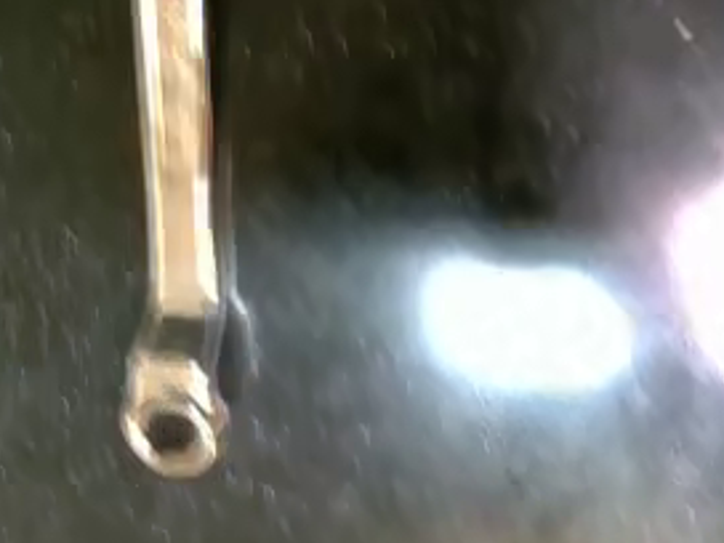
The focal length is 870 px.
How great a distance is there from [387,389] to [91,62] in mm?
86

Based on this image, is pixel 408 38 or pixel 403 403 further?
pixel 403 403

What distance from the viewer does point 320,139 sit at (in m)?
0.17

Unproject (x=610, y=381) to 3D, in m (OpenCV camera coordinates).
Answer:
(0.050, 0.022, 0.171)

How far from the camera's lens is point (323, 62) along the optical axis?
6.33 inches

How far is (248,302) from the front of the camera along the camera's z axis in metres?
0.18

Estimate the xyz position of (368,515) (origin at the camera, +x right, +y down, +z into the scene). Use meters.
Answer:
(0.002, 0.053, 0.187)

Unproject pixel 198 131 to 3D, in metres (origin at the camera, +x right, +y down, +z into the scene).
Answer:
(-0.030, -0.026, 0.163)

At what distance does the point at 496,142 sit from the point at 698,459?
77mm

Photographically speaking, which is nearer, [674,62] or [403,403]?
[674,62]

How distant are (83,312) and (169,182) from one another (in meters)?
0.04

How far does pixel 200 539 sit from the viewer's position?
0.641 ft

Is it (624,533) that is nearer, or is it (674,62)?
(674,62)

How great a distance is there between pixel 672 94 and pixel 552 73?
0.072ft

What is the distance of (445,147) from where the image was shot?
0.16 meters

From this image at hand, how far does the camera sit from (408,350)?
0.573ft

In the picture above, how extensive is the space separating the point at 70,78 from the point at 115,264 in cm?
3.8

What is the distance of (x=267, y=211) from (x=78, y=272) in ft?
0.14

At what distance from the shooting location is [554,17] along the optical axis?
0.500ft

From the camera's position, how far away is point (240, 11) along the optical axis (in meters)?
0.16

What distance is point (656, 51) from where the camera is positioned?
5.97 inches
